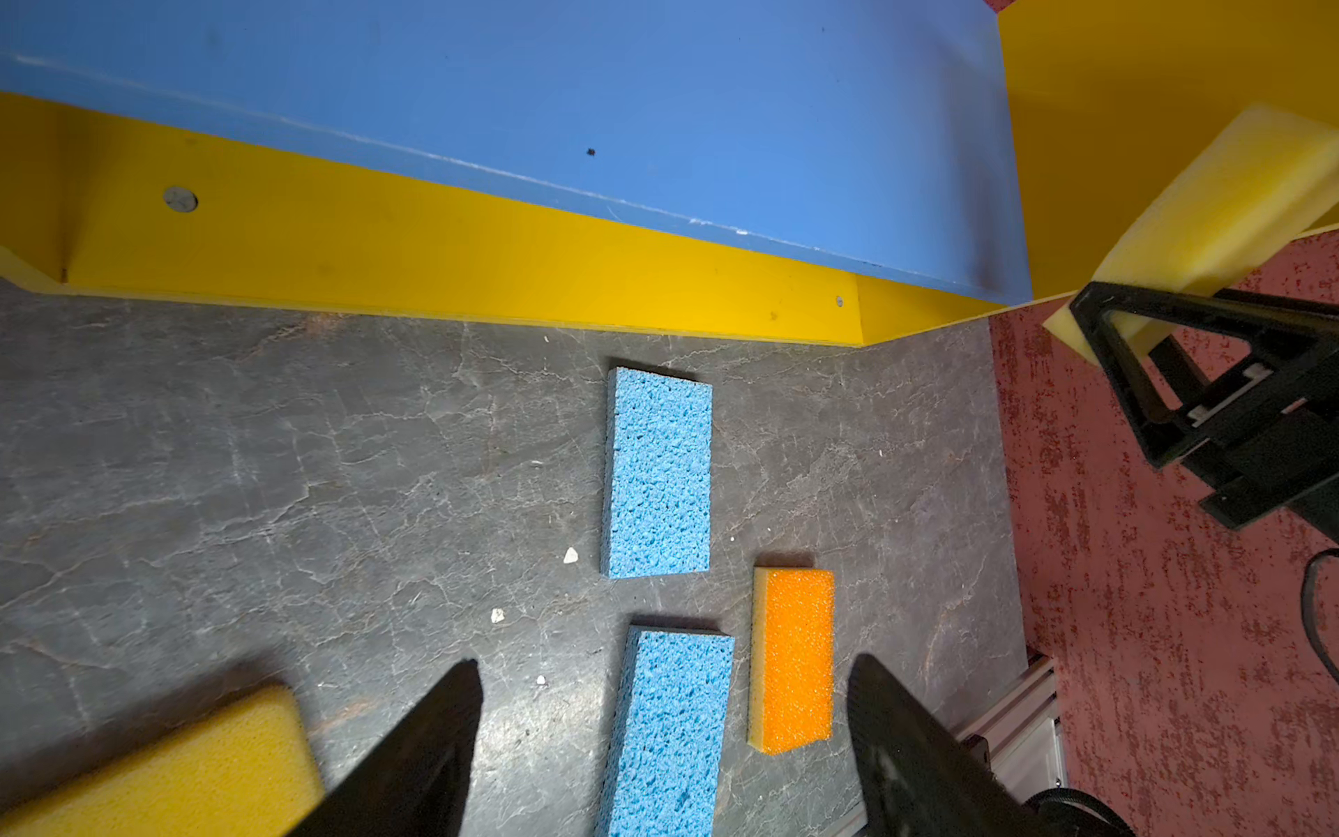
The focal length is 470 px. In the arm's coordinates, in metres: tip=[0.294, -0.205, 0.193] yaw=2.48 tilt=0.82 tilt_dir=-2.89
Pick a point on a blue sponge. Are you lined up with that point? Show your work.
Blue sponge: pixel (657, 797)
Going straight down, the gripper lands at: (465, 567)
Error right in the image ≈ 0.110 m
Error up in the image ≈ -0.130 m
Image right, in the arm's axes = (cos(yaw), sin(yaw)) = (cos(2.48), sin(2.48)) = (-0.789, 0.614)
Image up, in the arm's axes = (-sin(yaw), cos(yaw)) = (-0.614, -0.789)
Move = error right * image right + error up * image up = 0.110 * (-0.789, 0.614) + (-0.130) * (-0.614, -0.789) = (-0.007, 0.170) m
Target = tip + move = (0.294, -0.205) + (-0.007, 0.170) = (0.287, -0.035) m
Length of the move = sqrt((-0.007)^2 + 0.170^2) = 0.170 m
Lined up (within 0.02 m)? 0.170 >= 0.02, so no
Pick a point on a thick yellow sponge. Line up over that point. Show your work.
Thick yellow sponge: pixel (792, 594)
Going straight down, the gripper lands at: (465, 567)
Error right in the image ≈ 0.224 m
Error up in the image ≈ -0.034 m
Image right, in the arm's axes = (cos(yaw), sin(yaw)) = (cos(2.48), sin(2.48)) = (-0.789, 0.614)
Image up, in the arm's axes = (-sin(yaw), cos(yaw)) = (-0.614, -0.789)
Move = error right * image right + error up * image up = 0.224 * (-0.789, 0.614) + (-0.034) * (-0.614, -0.789) = (-0.156, 0.164) m
Target = tip + move = (0.294, -0.205) + (-0.156, 0.164) = (0.138, -0.041) m
Length of the move = sqrt((-0.156)^2 + 0.164^2) = 0.226 m
Lined up before the move (within 0.02 m)? 0.226 >= 0.02, so no
